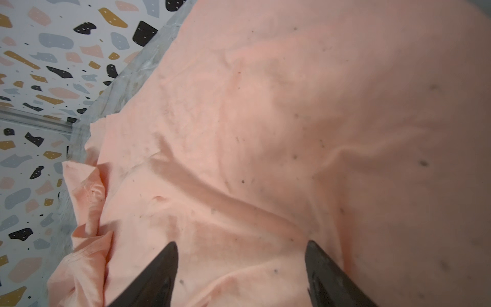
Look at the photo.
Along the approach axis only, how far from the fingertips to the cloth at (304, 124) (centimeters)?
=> About 5.3 cm.
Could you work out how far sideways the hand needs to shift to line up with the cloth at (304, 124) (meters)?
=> 0.045 m right.
